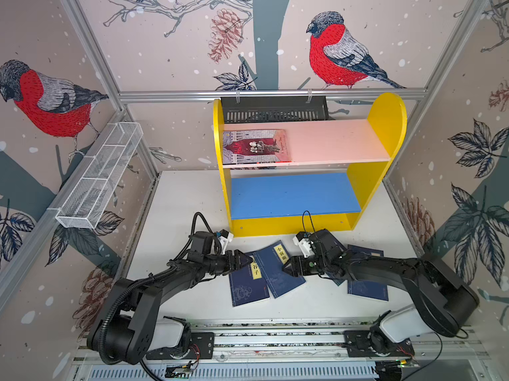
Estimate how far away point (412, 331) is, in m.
0.55
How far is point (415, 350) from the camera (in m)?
0.73
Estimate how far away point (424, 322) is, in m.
0.48
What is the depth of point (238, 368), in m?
0.71
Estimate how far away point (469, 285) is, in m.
0.78
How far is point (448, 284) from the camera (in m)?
0.48
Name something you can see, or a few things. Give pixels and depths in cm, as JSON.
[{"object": "red illustrated book", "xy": [240, 147], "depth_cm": 72.1}, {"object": "yellow shelf with coloured boards", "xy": [335, 167], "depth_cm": 125.6}, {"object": "aluminium base rail", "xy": [174, 345], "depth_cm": 62.6}, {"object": "white wire mesh basket", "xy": [111, 155], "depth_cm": 85.7}]
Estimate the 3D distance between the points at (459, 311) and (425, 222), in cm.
62.6
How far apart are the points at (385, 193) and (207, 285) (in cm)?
89.0
